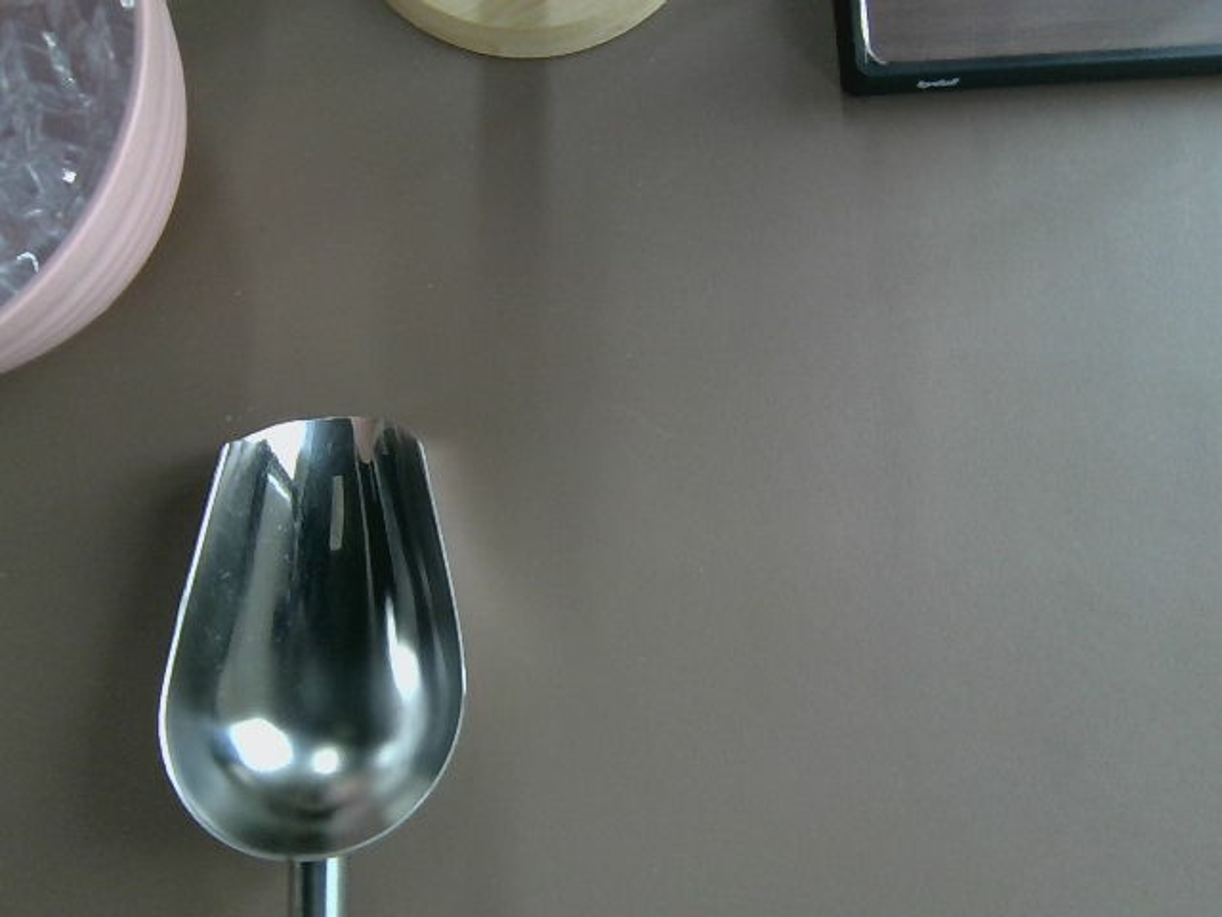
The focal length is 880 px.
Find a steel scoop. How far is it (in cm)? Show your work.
Location: (314, 650)
Edges: (277, 857), (374, 421)
Span in pixels = √((374 - 277)² + (857 - 421)²) = 447 px
Actual span ≈ 14.4 cm
Depth = focal length × actual span / span in pixels = 880 × 14.4 / 447 = 28.3 cm
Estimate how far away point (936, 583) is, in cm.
32.7
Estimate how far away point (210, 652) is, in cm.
29.2
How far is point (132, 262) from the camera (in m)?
0.282
